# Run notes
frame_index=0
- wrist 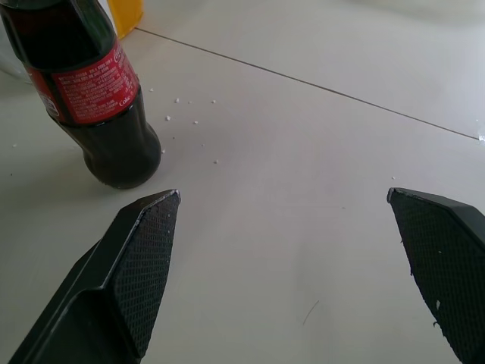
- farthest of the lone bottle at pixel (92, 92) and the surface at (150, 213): The lone bottle at pixel (92, 92).
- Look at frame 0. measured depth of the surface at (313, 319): 18.4 centimetres.
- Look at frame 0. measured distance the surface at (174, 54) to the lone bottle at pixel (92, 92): 18.9 centimetres.
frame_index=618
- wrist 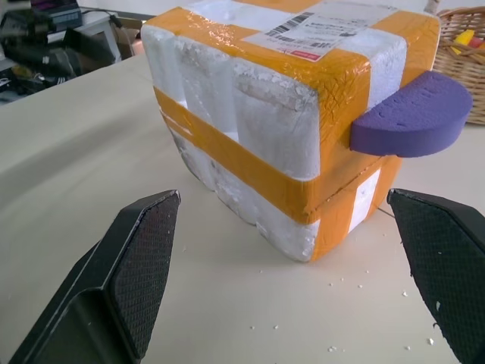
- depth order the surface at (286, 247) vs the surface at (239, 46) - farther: The surface at (286, 247).
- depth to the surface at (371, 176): 25.8 centimetres.
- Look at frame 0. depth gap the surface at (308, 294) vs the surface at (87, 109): 3.2 centimetres.
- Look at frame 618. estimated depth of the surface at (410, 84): 20.5 centimetres.
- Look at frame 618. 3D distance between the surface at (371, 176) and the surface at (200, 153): 17.3 centimetres.
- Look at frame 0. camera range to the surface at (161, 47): 32.6 centimetres.
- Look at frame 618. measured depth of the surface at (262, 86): 17.7 centimetres.
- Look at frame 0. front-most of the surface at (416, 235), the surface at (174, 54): The surface at (416, 235).
